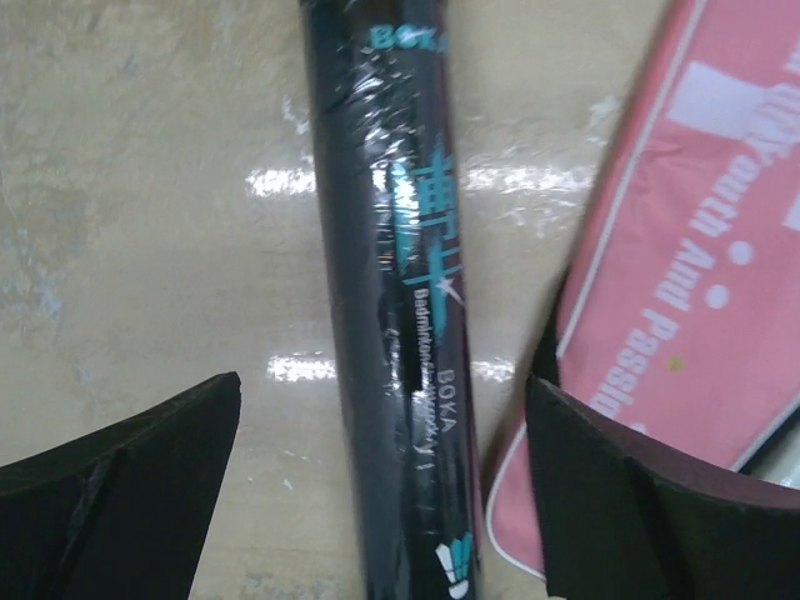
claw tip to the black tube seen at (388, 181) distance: 8.8 cm
